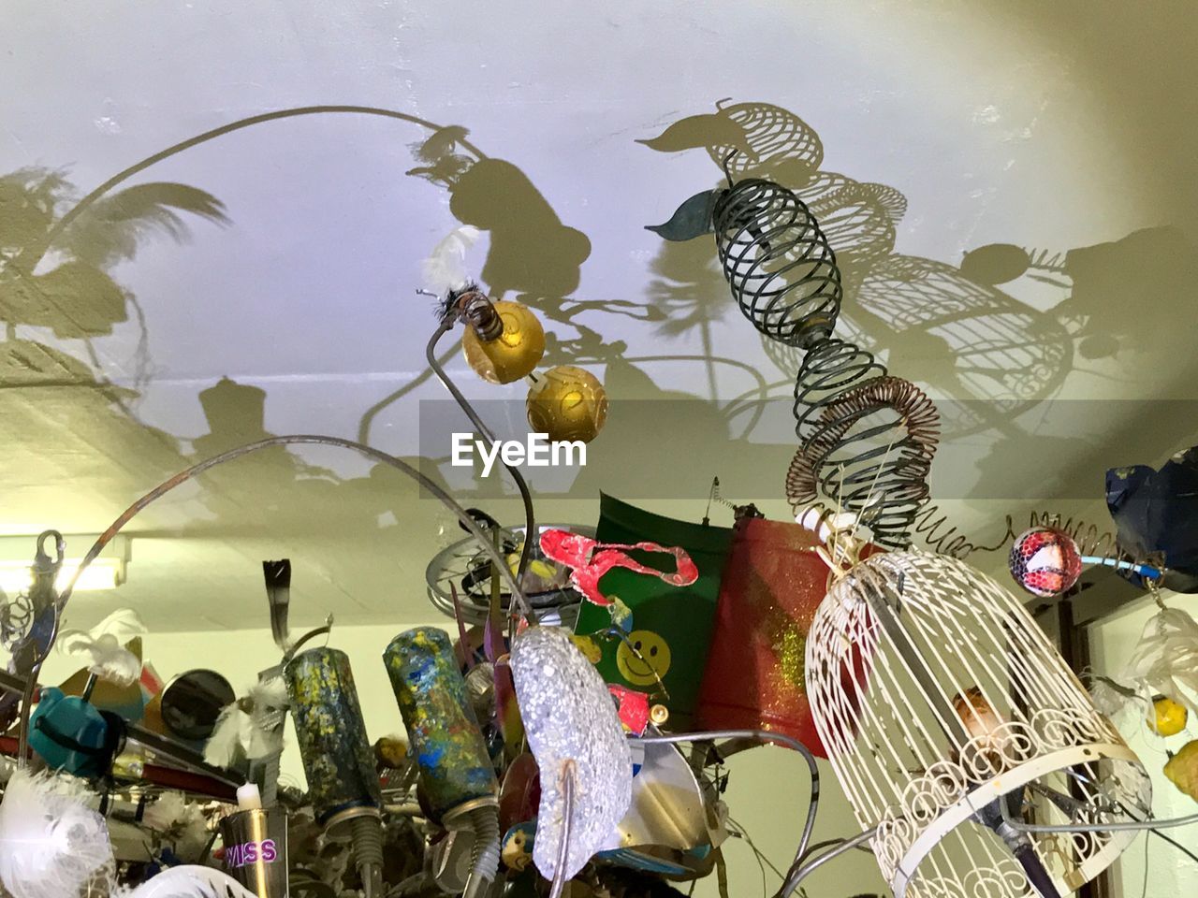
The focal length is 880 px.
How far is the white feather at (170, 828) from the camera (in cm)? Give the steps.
Edge pixels: (146, 805), (205, 844)
Physical size ≈ 8.6 cm
Size in pixels = sqrt((205 - 146)^2 + (844 - 805)^2) = 71 px
Distance = focal length * physical size / size in pixels = 880 * 8.6 / 71 = 106.6 cm
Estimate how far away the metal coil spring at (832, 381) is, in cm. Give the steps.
Edge pixels: (796, 435), (883, 364)
Physical size ≈ 11.5 cm
Size in pixels = sqrt((883 - 796)^2 + (435 - 364)^2) = 112 px
Distance = focal length * physical size / size in pixels = 880 * 11.5 / 112 = 90.4 cm
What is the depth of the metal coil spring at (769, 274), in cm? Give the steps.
Edge pixels: (737, 182), (818, 343)
Physical size ≈ 18.2 cm
Size in pixels = sqrt((818 - 737)^2 + (343 - 182)^2) = 180 px
Distance = focal length * physical size / size in pixels = 880 * 18.2 / 180 = 89.0 cm
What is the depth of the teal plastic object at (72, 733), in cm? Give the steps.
Edge pixels: (58, 688), (58, 771)
Physical size ≈ 8.3 cm
Size in pixels = 771 - 688 = 83 px
Distance = focal length * physical size / size in pixels = 880 * 8.3 / 83 = 88.0 cm
